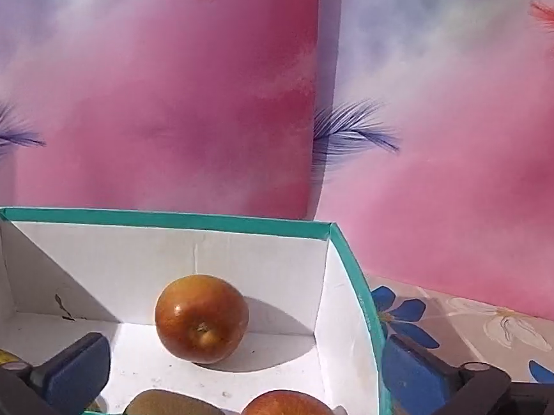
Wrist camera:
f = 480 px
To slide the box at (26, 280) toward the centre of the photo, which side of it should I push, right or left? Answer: left
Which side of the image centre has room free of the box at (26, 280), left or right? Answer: right
